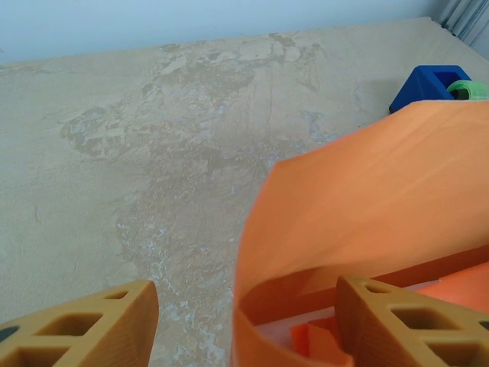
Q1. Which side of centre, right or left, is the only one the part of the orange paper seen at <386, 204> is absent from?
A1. left

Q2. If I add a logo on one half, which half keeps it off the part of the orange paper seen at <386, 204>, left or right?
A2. left

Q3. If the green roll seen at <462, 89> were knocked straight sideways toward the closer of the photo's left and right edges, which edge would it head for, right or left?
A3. right

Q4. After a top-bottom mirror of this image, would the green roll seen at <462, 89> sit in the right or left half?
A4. right

